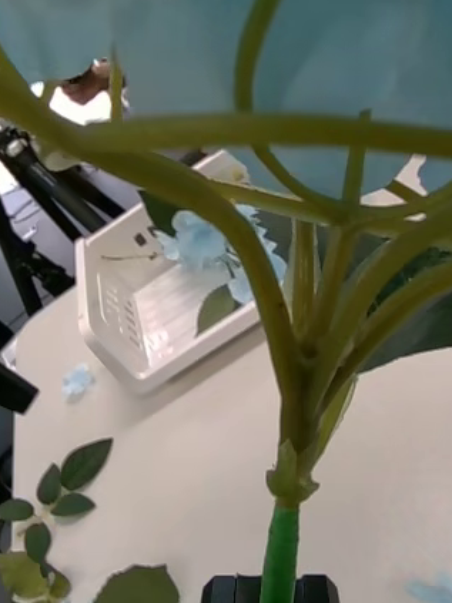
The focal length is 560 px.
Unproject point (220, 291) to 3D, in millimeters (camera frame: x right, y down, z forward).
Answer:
(-7, -13, 747)

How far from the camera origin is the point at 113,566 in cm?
56.1

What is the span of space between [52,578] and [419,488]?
38.8cm

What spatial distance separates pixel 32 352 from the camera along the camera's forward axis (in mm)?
961

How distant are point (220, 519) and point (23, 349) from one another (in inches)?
22.89

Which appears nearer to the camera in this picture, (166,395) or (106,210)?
(166,395)

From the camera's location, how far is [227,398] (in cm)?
64.0

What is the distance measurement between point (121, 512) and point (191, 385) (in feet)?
0.541

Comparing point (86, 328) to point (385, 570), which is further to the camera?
point (86, 328)

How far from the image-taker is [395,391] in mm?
525

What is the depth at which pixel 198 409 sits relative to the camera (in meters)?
0.652

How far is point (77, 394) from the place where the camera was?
80.4cm

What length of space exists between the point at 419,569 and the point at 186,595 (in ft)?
0.692

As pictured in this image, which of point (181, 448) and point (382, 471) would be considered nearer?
point (382, 471)

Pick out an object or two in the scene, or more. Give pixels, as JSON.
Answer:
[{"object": "blue flower", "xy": [283, 71]}]

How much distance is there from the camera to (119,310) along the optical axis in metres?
0.793

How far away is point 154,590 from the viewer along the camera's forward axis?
45.1cm

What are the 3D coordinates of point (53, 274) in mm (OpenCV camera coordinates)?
(-376, -59, 1251)
